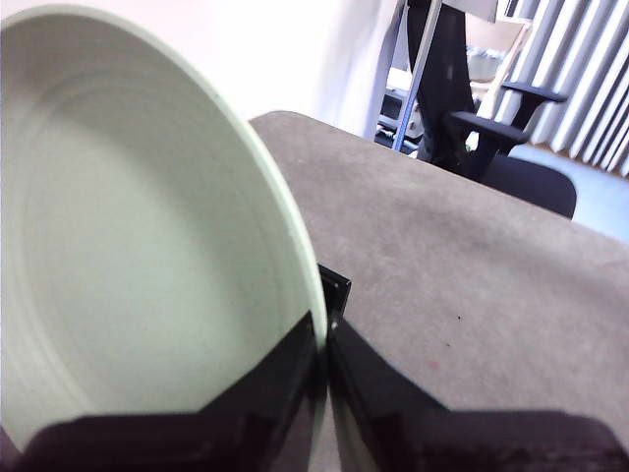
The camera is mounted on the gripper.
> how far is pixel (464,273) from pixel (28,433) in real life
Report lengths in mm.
It's about 553 mm.
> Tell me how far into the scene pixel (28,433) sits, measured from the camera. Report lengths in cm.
Close to 17.9 cm.
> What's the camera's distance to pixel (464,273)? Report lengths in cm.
Roughly 63.1 cm from the viewpoint.
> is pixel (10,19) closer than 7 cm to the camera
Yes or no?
No
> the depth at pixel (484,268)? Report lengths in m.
It's 0.646 m away.
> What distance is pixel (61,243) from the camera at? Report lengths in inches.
Around 6.8 in.
